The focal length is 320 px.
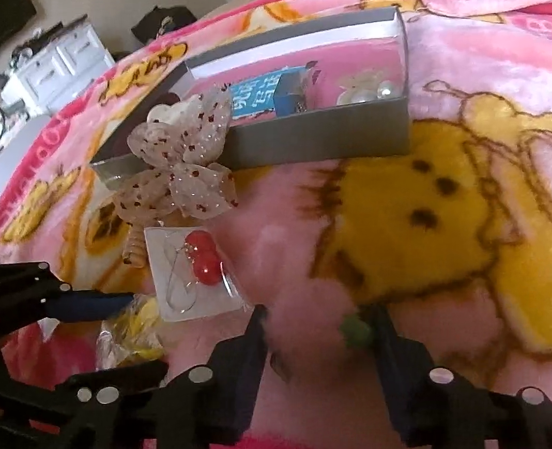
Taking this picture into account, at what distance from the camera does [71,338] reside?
18.9 centimetres

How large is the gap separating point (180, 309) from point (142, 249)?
0.075 m

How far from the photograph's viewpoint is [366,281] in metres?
0.135

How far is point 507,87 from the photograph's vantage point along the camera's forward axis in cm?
17.7

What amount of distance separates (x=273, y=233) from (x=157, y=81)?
500mm

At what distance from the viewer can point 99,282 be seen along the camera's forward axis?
21.3 centimetres

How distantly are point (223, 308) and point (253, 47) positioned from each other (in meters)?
0.354

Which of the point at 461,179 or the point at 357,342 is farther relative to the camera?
the point at 461,179

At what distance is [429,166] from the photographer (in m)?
0.164

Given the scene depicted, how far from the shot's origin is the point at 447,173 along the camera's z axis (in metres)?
0.155

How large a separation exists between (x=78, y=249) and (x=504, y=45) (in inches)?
17.30

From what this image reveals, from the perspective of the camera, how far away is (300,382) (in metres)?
0.116

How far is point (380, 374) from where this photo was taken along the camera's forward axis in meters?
0.089

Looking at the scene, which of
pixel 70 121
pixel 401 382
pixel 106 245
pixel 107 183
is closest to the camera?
pixel 401 382

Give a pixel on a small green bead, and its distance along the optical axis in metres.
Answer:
(354, 326), 0.112 metres

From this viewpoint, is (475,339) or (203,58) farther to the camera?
(203,58)

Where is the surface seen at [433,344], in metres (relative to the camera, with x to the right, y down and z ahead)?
(0.059, 0.046, 0.104)

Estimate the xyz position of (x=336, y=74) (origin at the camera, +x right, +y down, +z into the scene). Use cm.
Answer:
(5.4, -14.4, 27.5)
